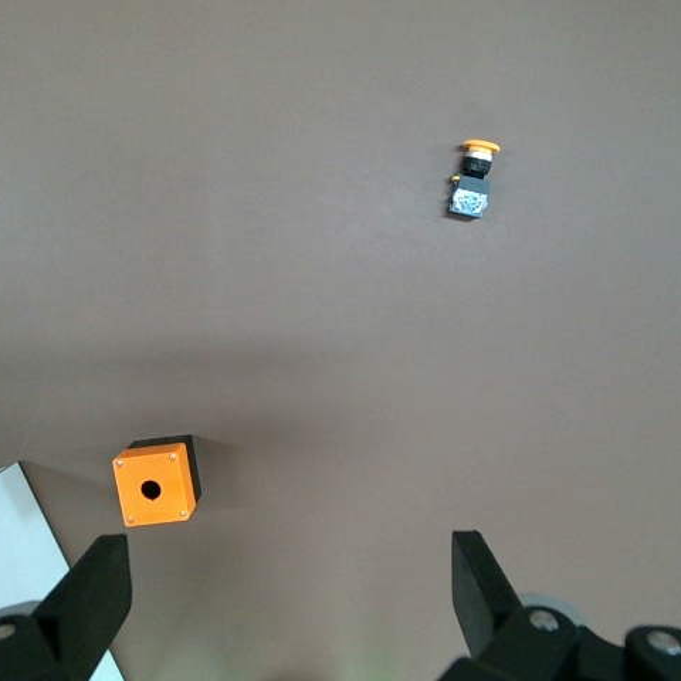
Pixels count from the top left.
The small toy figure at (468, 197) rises 3 cm from the work surface.
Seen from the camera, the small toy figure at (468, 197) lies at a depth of 57 cm.
